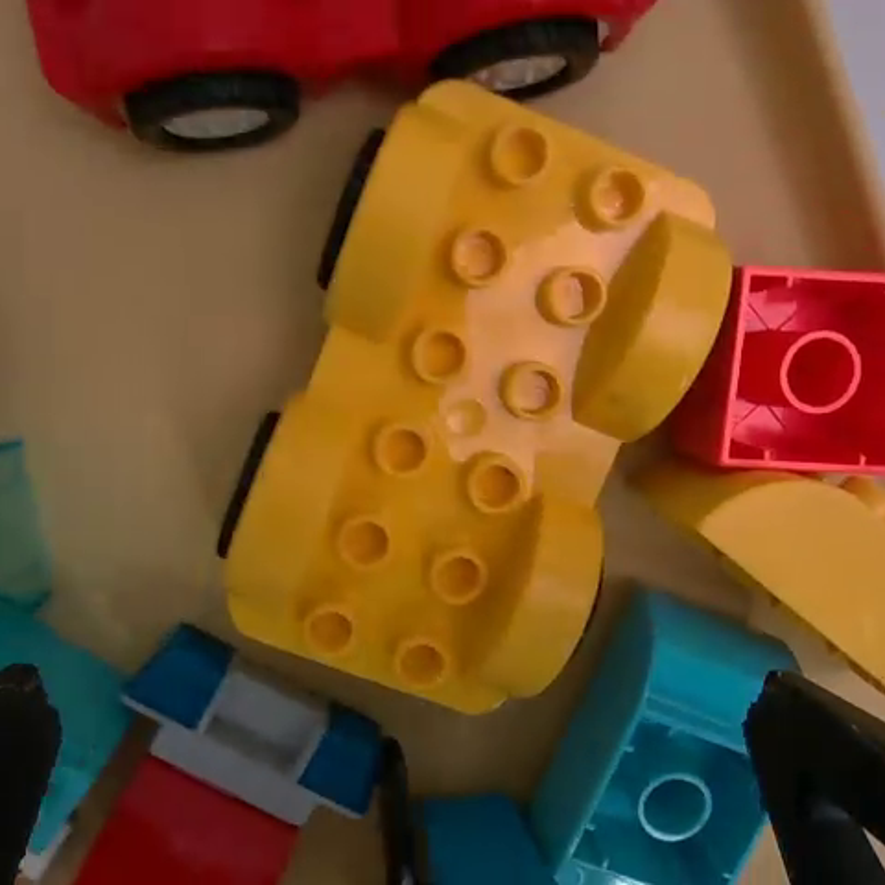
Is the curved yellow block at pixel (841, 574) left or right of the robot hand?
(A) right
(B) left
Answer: A
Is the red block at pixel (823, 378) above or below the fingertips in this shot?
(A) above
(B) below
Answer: A
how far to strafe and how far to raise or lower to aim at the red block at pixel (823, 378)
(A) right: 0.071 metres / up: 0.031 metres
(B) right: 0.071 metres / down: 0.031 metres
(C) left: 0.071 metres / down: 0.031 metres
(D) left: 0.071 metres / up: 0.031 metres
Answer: A
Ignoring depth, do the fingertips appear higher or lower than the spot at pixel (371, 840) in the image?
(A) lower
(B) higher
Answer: B
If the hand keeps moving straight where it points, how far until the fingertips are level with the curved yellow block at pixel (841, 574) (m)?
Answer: 0.021 metres.
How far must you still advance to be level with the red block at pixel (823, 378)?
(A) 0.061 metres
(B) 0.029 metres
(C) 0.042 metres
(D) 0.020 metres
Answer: C
